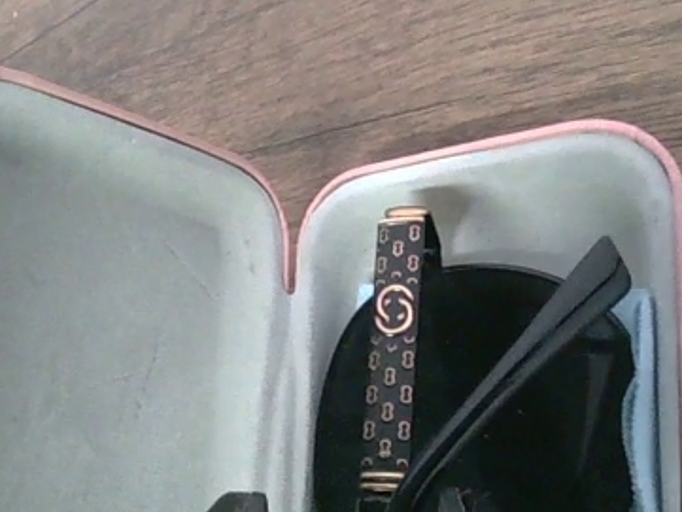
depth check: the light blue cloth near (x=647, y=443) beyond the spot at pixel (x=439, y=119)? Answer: Nope
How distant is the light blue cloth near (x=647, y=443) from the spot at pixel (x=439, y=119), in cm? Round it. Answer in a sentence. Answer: The Euclidean distance from the spot at pixel (x=439, y=119) to the light blue cloth near (x=647, y=443) measures 8 cm.
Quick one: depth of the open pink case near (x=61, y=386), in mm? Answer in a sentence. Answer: The open pink case near (x=61, y=386) appears at a camera distance of 110 mm.
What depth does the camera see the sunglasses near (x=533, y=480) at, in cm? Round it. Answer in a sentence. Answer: From the viewpoint of this photo, the sunglasses near (x=533, y=480) is 11 cm away.
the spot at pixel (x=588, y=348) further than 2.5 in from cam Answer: Yep
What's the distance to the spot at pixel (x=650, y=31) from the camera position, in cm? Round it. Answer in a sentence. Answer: From the lens, the spot at pixel (x=650, y=31) is about 13 cm away.
